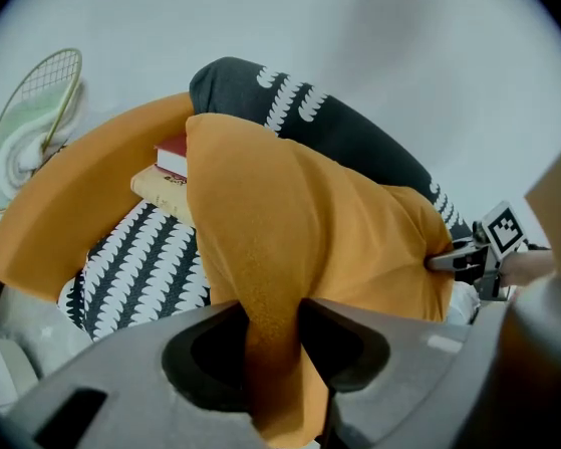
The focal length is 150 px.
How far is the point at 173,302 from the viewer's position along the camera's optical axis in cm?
20.9

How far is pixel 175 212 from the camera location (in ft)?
0.888

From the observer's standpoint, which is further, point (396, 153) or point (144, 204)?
point (396, 153)

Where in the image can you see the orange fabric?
(294, 224)

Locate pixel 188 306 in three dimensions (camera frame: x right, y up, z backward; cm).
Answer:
(-15.7, -14.1, -21.5)

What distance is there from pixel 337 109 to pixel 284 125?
5.69 inches

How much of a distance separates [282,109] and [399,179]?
1.291 feet

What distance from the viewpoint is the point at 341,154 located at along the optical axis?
37.6cm

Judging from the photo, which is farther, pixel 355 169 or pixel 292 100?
pixel 355 169

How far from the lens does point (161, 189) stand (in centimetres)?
26.6

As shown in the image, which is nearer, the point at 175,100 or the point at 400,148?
the point at 175,100

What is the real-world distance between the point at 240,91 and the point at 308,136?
0.213 m

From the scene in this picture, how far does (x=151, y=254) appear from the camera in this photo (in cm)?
23.4

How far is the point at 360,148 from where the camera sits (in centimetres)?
36.3

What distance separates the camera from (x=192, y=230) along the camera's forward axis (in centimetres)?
29.1

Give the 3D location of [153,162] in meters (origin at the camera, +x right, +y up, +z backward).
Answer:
(-0.289, 0.144, -0.269)

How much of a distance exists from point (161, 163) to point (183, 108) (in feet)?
0.543

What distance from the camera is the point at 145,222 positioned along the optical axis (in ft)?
0.851
